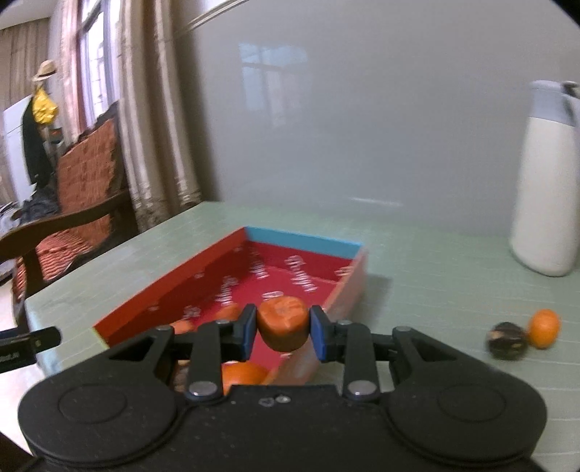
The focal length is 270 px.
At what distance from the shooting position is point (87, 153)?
0.964 meters

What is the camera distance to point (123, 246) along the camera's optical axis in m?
0.493

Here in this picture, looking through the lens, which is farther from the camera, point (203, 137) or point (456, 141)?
point (203, 137)

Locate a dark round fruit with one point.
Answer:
(506, 340)

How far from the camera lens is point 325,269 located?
313 millimetres

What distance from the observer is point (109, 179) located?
0.762m

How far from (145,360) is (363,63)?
515 millimetres

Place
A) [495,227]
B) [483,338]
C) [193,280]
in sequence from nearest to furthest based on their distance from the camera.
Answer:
1. [483,338]
2. [193,280]
3. [495,227]

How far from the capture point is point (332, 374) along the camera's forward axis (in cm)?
20.3

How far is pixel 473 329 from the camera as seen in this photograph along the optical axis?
0.686ft

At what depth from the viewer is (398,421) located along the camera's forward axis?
4.3 centimetres

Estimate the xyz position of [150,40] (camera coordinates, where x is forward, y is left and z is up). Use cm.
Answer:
(52.1, 37.1, 58.0)

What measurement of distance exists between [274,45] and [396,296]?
53.4 cm

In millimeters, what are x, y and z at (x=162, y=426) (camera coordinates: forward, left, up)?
(41, 24, -35)

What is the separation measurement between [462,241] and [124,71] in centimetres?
89.0

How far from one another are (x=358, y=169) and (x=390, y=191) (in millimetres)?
75

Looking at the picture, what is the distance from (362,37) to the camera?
0.359 metres

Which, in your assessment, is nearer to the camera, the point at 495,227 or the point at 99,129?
the point at 495,227
